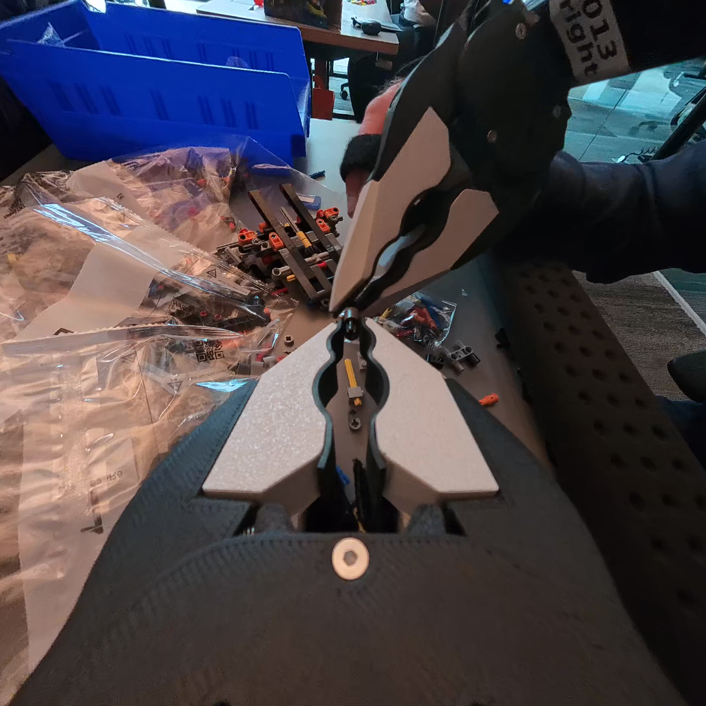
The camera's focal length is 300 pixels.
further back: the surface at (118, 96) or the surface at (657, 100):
the surface at (657, 100)
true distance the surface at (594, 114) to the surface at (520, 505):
454.5 cm
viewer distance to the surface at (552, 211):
25.9 cm
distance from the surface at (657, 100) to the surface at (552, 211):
460.8 cm
